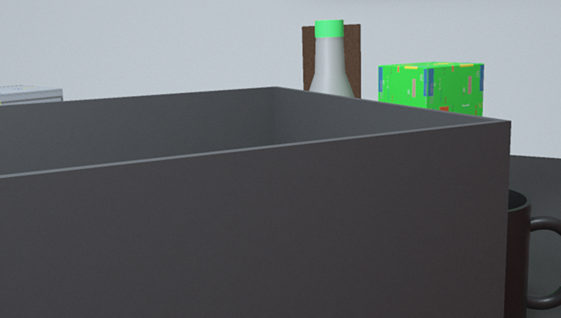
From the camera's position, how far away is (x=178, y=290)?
26.1 cm

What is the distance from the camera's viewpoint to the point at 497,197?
32.8 cm

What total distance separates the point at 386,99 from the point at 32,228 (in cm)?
43.3

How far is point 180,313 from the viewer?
0.263 metres

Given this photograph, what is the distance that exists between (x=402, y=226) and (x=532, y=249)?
372 millimetres

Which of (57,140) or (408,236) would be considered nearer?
(408,236)

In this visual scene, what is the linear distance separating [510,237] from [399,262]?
134 millimetres

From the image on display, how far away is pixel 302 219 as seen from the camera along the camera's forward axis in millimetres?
281

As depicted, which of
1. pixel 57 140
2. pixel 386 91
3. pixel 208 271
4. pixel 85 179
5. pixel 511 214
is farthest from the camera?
pixel 386 91

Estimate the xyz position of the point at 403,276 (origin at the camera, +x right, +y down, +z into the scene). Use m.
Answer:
(0.061, 0.059, 0.310)

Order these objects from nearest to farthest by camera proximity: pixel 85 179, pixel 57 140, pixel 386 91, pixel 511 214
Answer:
pixel 85 179 < pixel 511 214 < pixel 57 140 < pixel 386 91

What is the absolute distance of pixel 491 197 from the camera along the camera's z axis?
32.6 centimetres

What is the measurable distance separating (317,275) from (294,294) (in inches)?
0.54

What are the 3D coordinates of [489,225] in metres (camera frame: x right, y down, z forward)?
(0.111, 0.035, 0.329)

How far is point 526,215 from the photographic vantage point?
41.4 centimetres

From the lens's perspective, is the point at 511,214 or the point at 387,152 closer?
the point at 387,152

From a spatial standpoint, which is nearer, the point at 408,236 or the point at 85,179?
the point at 85,179

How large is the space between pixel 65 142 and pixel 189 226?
29.5 centimetres

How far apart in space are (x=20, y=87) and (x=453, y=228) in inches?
18.51

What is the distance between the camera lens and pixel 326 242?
0.288m

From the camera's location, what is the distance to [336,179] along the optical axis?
0.934 ft

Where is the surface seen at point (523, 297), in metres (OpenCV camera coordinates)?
(0.167, 0.095, 0.426)

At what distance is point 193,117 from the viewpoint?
21.94 inches
